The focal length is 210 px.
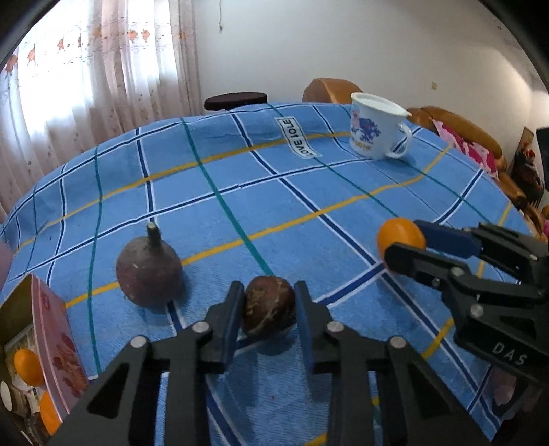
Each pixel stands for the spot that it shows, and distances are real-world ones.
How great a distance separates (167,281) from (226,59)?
98.88 inches

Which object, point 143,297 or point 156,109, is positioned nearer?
point 143,297

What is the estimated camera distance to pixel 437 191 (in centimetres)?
23.7

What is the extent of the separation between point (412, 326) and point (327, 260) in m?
0.09

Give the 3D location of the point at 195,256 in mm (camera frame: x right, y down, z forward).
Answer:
(-60, 18, 166)

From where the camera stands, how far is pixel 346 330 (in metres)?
0.07

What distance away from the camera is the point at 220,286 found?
147mm

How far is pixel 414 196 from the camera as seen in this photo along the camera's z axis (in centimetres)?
22.9

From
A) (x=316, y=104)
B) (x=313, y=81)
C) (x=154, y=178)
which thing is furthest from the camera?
(x=313, y=81)

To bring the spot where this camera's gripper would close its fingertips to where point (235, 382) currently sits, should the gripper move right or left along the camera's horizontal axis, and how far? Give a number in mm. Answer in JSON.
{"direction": "left", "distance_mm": 19}

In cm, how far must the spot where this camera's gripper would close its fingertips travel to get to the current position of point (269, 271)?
2.6

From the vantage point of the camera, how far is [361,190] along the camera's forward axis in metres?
0.23

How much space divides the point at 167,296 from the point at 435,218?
293 mm

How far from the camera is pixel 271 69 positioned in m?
1.75

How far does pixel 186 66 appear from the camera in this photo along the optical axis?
4.811ft

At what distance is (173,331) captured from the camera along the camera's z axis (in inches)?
4.77

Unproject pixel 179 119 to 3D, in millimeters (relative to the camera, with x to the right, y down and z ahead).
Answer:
(-140, -180, 271)

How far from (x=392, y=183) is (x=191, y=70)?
7.603ft

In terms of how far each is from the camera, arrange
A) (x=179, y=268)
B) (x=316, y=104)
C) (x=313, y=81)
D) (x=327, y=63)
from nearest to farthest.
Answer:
1. (x=179, y=268)
2. (x=316, y=104)
3. (x=313, y=81)
4. (x=327, y=63)

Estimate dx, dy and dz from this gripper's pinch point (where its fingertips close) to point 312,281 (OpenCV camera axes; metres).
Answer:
(0.032, 0.000, 0.018)

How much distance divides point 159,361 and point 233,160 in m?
0.26

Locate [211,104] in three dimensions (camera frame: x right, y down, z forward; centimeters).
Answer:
(-51.8, -119.4, 160.0)

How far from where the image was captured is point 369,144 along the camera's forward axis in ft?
0.95

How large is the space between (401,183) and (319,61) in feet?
7.48

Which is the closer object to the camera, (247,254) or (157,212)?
(247,254)

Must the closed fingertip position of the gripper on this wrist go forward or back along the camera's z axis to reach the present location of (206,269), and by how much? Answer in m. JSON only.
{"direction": "forward", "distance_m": 0.026}
